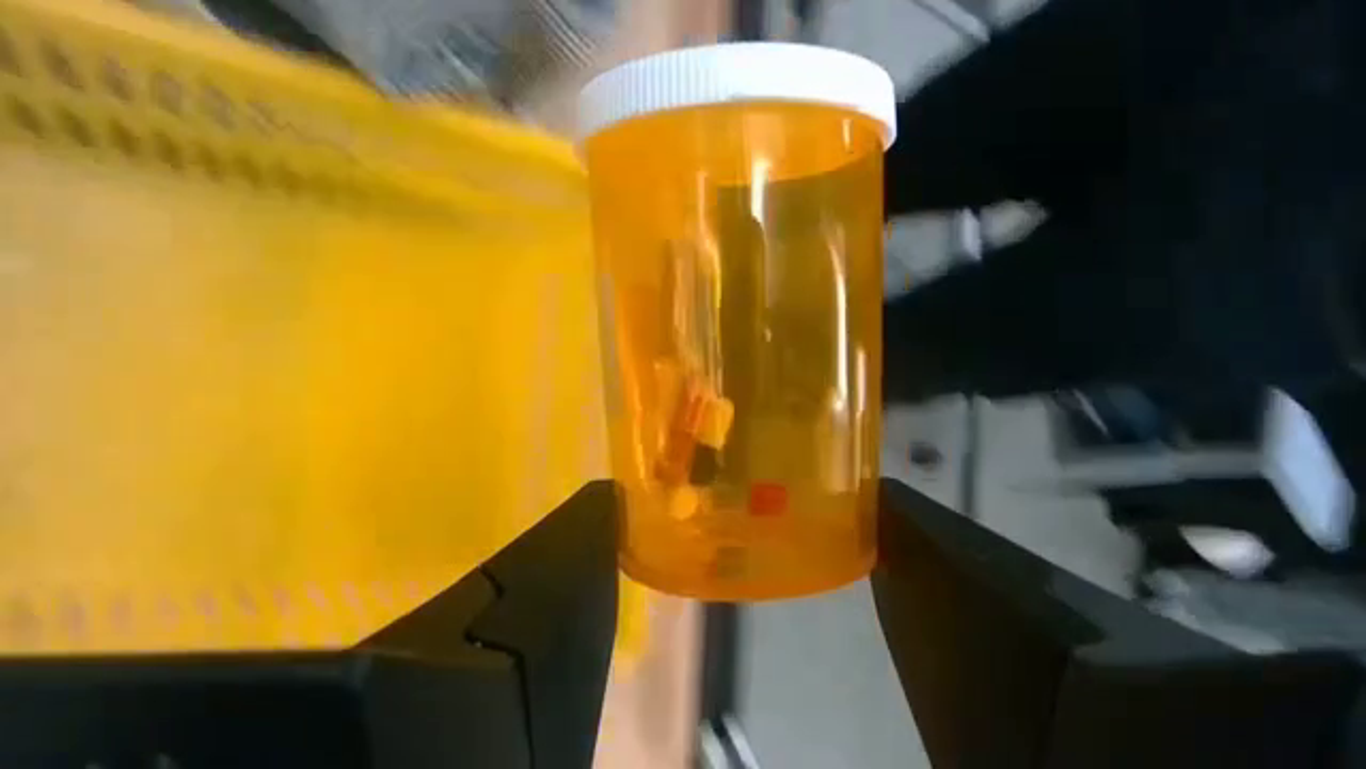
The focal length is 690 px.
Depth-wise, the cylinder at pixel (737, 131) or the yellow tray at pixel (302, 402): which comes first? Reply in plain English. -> In the comparison between the cylinder at pixel (737, 131) and the yellow tray at pixel (302, 402), the closer to the camera is the cylinder.
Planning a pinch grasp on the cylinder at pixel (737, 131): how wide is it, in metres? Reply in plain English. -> To fit around the cylinder at pixel (737, 131), the fingers should spread 0.038 m.
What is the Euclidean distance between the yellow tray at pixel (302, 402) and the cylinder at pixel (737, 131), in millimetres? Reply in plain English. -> Straight-line distance, the yellow tray at pixel (302, 402) to the cylinder at pixel (737, 131): 130 mm.
